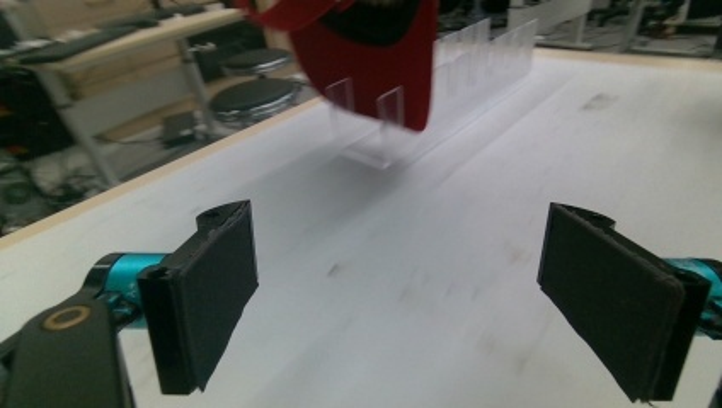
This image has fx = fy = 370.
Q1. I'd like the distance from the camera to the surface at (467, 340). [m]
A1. 0.19

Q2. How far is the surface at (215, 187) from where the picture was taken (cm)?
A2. 35

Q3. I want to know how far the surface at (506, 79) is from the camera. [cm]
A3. 45

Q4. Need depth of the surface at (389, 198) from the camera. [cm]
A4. 30

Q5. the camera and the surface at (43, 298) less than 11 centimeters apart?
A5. no

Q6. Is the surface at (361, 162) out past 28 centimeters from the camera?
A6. yes

